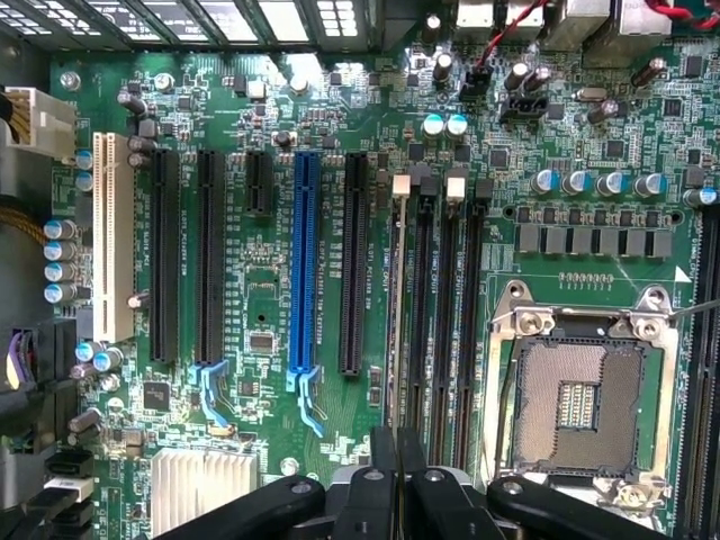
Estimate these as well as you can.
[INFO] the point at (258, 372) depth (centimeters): 19.4
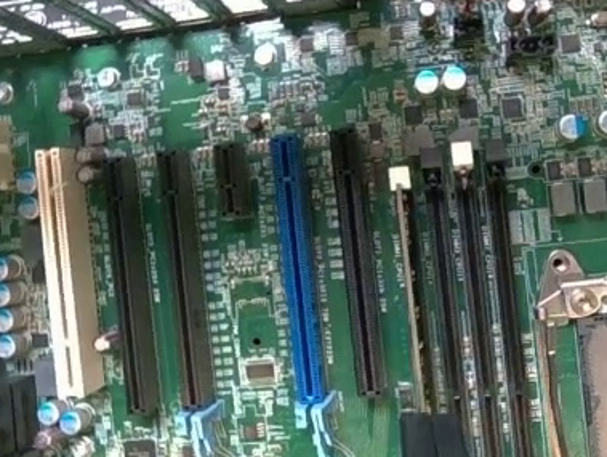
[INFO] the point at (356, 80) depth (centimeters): 21.8
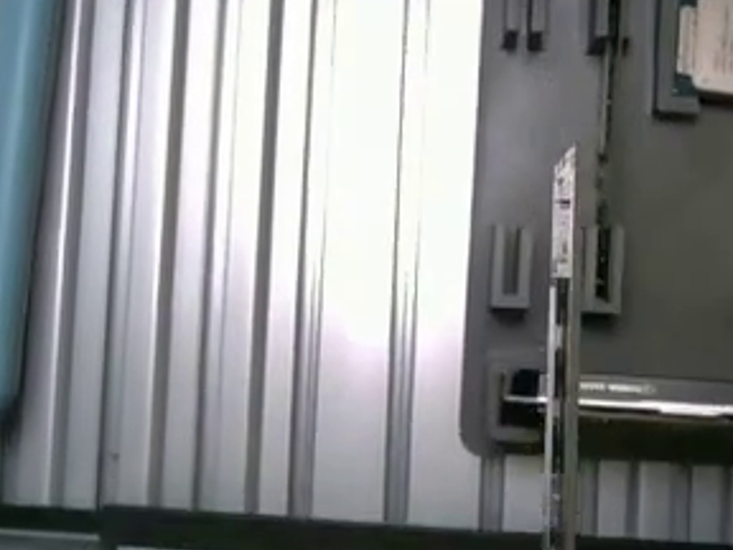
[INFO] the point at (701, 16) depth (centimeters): 39.9
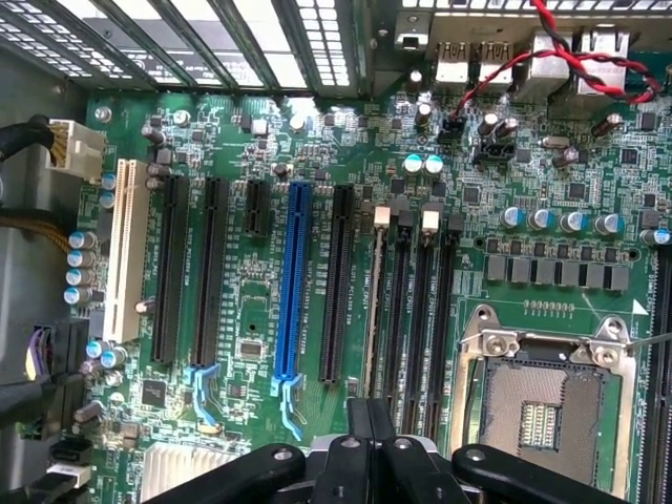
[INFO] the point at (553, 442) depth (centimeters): 18.3
